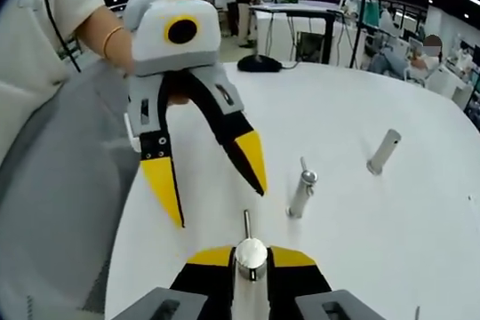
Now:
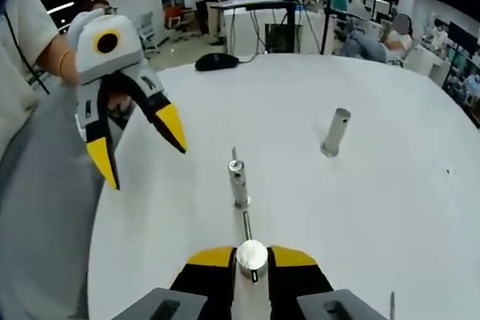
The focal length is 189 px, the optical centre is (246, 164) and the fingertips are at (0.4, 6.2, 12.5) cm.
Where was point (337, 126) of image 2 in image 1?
[387, 146]
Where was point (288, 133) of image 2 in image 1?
[338, 147]
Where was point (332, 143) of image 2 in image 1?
[378, 161]
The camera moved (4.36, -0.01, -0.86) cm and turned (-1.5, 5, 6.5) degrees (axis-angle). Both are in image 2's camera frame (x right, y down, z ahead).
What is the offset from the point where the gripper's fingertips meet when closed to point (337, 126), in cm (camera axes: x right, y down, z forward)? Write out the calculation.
Same point in image 1: (387, 146)
Lens distortion: too large to triangulate
Depth by eye ~ 19.8 cm
Right of the camera ~ 10.5 cm
Down from the camera ~ -4.5 cm
From the fingertips = (right, down, depth) - fingertips = (10.5, -4.5, 19.8) - (0.4, 6.2, 12.5) = (10.1, -10.7, 7.3) cm
Is that point where the fingertips would close? no
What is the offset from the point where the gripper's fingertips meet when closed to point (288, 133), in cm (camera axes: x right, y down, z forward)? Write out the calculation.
Same point in image 1: (338, 147)
Lens distortion: too large to triangulate
Depth by eye ~ 26.1 cm
Right of the camera ~ 5.9 cm
Down from the camera ~ -4.4 cm
From the fingertips = (right, down, depth) - fingertips = (5.9, -4.4, 26.1) - (0.4, 6.2, 12.5) = (5.5, -10.6, 13.6) cm
Is that point where the fingertips would close? no
